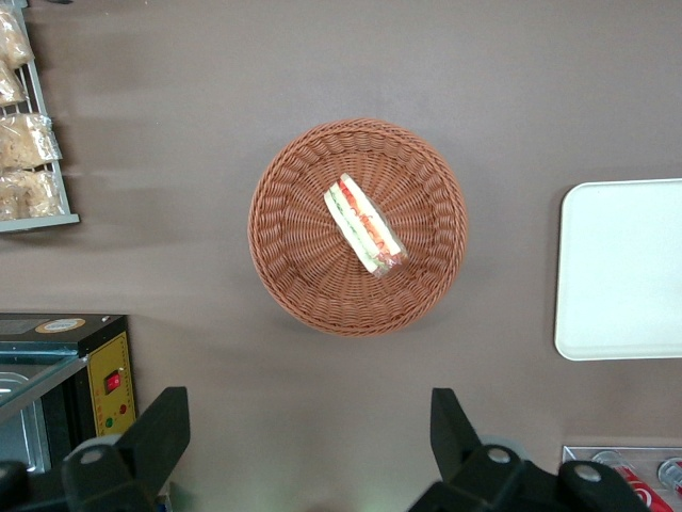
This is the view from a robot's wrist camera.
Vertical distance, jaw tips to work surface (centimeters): 45.8
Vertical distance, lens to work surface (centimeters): 60.8
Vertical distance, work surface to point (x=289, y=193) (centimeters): 1.6
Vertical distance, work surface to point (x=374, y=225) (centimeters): 10.3
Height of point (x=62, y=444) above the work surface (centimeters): 13.9
